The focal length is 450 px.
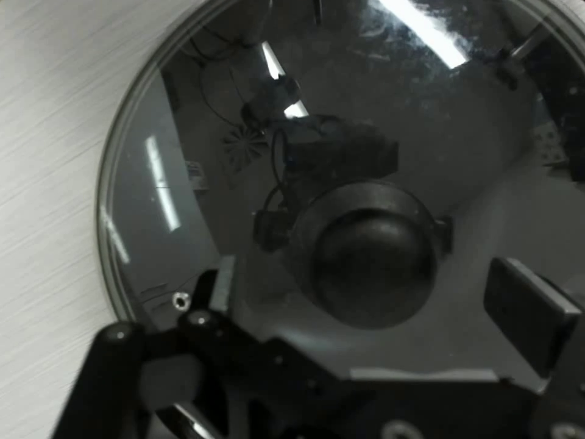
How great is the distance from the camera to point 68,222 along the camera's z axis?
333mm

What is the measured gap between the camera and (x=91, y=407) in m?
0.084

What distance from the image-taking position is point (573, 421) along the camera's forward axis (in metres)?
0.076

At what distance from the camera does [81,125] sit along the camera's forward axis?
0.317 m

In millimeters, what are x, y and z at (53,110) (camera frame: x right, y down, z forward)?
(-171, -78, 315)

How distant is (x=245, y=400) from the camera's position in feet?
0.307

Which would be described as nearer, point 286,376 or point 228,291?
point 286,376

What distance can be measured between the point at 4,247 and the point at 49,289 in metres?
0.046

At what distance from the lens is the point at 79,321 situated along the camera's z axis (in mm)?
350

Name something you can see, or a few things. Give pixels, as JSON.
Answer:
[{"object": "lid", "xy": [546, 231]}, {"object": "knob", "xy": [375, 269]}]

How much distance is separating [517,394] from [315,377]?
0.141 feet

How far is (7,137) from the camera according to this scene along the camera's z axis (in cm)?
32.1

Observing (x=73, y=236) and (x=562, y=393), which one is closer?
(x=562, y=393)

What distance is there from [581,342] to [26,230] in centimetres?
35.6

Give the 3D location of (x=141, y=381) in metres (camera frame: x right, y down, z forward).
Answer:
(-0.033, 0.035, 0.097)

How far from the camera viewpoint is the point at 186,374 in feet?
0.367

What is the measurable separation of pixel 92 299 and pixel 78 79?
0.165 m

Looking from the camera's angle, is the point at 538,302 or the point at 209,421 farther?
the point at 538,302
